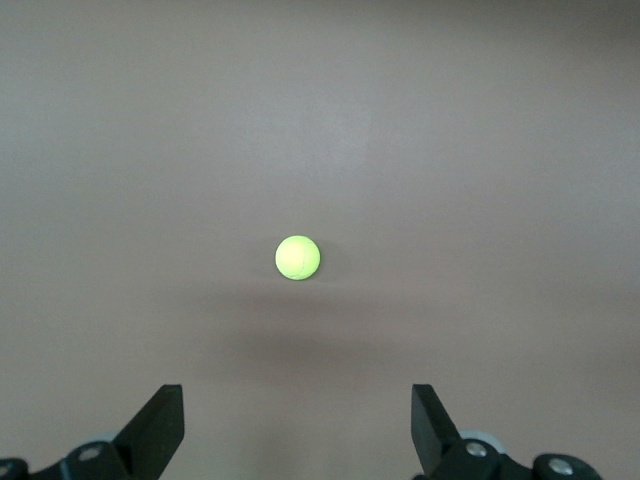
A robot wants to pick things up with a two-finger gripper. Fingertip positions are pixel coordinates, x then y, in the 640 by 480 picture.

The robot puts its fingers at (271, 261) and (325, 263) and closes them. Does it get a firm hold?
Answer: Yes

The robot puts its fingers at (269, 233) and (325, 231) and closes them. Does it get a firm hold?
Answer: No

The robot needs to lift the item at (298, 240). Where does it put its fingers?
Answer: [[273, 243], [323, 269]]

